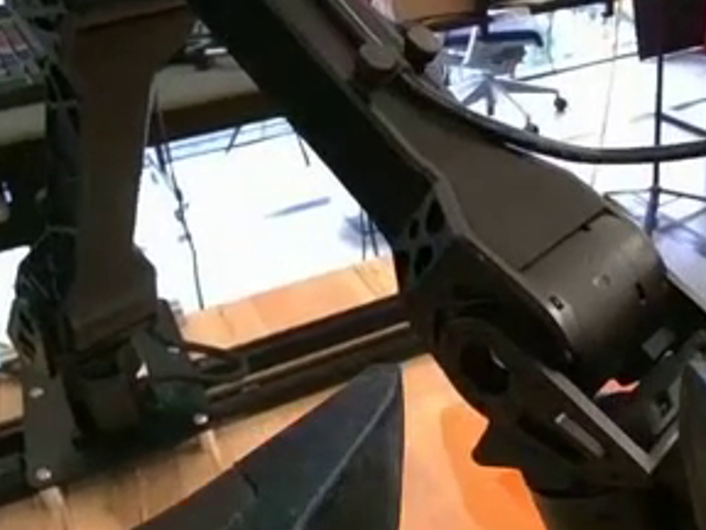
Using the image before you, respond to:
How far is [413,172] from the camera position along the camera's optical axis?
10.26 inches

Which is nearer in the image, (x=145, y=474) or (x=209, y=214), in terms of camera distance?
(x=145, y=474)

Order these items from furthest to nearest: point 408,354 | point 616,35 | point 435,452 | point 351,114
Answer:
1. point 616,35
2. point 408,354
3. point 435,452
4. point 351,114

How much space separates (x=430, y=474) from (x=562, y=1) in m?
2.080

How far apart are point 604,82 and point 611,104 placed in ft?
0.592

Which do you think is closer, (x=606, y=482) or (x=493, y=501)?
(x=606, y=482)

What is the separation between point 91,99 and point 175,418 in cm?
29.4

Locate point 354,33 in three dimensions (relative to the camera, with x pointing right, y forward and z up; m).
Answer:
(0.001, 0.281, 0.081)

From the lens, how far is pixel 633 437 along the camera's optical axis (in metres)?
0.232

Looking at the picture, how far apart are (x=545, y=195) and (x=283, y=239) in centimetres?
267.4

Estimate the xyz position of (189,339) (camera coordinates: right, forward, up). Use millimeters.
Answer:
(-142, 745, -67)

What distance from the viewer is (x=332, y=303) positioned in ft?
2.504

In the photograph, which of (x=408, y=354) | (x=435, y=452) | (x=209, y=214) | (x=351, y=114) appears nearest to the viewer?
(x=351, y=114)

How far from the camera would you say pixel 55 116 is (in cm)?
41.0

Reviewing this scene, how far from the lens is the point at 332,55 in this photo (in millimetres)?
277

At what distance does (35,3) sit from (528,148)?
0.214m

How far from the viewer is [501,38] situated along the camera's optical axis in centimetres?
358.6

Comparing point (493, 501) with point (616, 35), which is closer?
point (493, 501)

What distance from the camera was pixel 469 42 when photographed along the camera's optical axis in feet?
11.715

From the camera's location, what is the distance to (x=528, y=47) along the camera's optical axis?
11.934 ft

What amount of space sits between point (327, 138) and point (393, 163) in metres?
0.030

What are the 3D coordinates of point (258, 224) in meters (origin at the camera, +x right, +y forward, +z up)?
(-0.335, 3.054, 0.152)

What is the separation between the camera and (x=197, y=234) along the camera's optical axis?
3.032 metres
